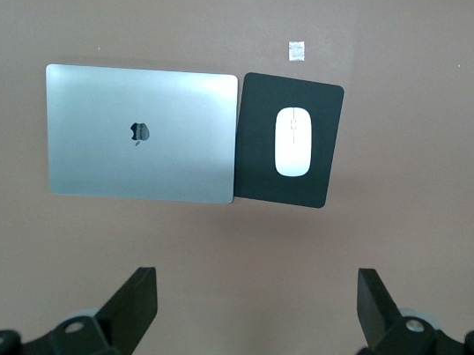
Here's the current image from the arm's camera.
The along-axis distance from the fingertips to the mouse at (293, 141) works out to 402 millimeters.
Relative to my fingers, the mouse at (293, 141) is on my right.
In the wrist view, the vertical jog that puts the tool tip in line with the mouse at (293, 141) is 37 millimeters up.
